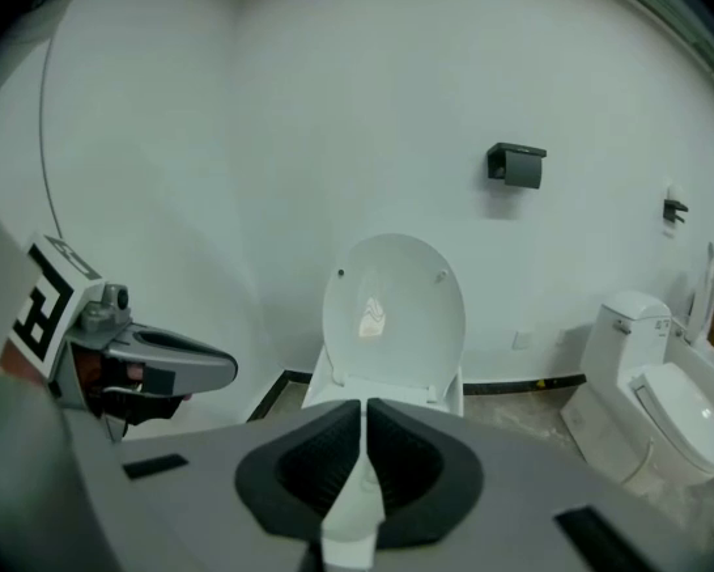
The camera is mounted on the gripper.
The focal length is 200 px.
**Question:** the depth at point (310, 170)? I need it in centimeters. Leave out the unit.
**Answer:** 69.1

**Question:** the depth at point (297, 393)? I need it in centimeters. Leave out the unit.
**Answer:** 101.2

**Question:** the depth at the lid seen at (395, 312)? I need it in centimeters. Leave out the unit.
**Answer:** 47.2

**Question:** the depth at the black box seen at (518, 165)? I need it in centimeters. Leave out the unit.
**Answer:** 44.6

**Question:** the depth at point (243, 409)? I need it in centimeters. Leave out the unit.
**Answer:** 76.5

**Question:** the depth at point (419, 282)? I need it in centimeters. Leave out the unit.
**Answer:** 44.1

